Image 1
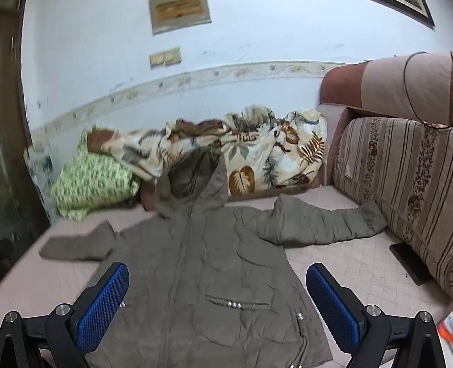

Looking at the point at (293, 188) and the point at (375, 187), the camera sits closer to the point at (375, 187).
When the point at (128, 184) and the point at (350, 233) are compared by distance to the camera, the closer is the point at (350, 233).
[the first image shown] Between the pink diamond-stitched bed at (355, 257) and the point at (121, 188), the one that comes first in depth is the pink diamond-stitched bed at (355, 257).
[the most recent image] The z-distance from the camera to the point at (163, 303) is 0.387 m.
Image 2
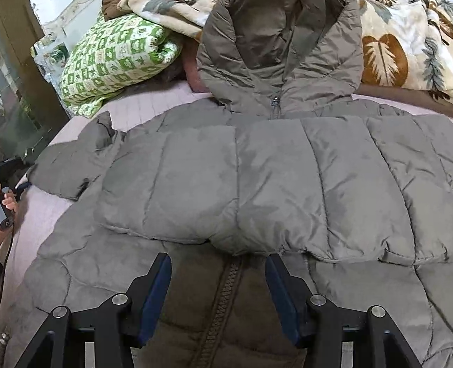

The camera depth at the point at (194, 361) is 0.101 m.
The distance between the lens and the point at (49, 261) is 0.175 m.
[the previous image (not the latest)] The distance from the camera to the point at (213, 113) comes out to 1.075 m.
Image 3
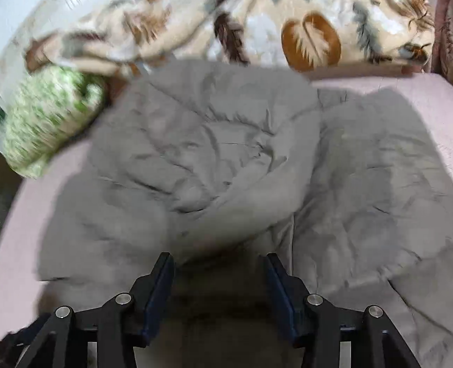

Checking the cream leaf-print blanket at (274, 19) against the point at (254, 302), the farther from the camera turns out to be the cream leaf-print blanket at (274, 19).
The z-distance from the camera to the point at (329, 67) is 0.319 m.
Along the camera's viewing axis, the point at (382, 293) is 0.105 m out.
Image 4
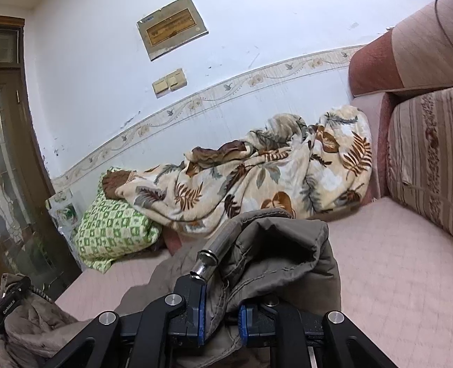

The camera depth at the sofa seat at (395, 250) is 0.367 m.
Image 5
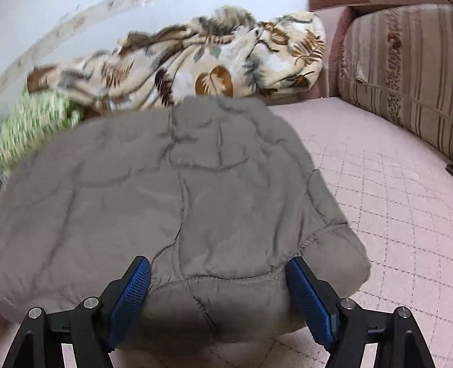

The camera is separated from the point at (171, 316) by 0.096 m.
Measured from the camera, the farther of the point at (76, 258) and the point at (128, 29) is the point at (128, 29).
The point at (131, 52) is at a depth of 0.609 m.
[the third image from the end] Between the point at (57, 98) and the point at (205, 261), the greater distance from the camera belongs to the point at (57, 98).
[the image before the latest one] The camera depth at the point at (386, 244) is 0.404 m.
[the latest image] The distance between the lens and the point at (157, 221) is 0.132 m.
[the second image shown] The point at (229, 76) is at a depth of 0.320 m.
